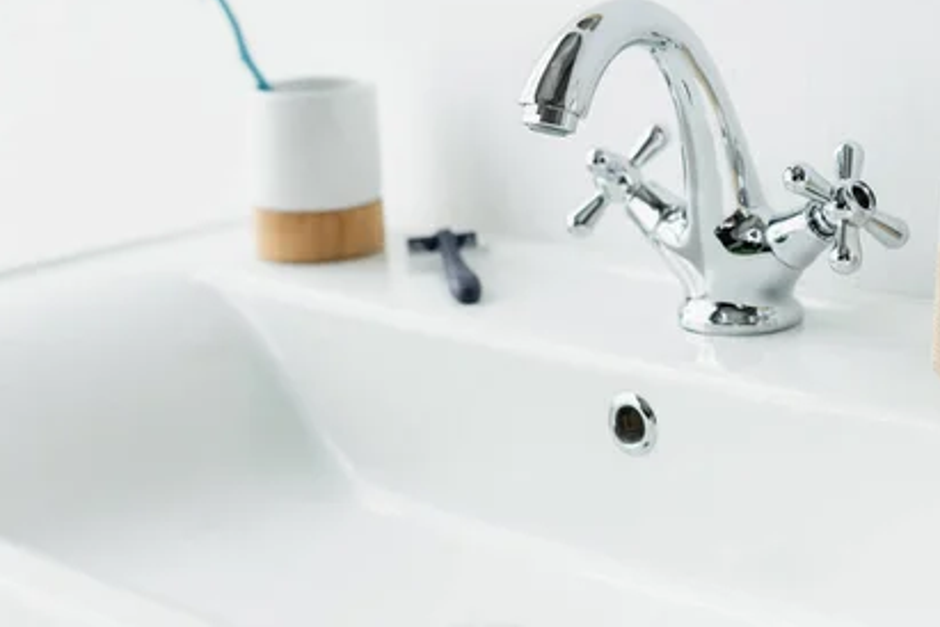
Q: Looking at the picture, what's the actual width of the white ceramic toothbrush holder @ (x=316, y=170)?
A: roughly 0.07 m
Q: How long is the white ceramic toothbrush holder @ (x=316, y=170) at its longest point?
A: roughly 0.09 m
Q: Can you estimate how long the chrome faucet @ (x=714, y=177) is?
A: roughly 0.17 m
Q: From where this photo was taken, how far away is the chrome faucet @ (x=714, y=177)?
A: roughly 1.19 m
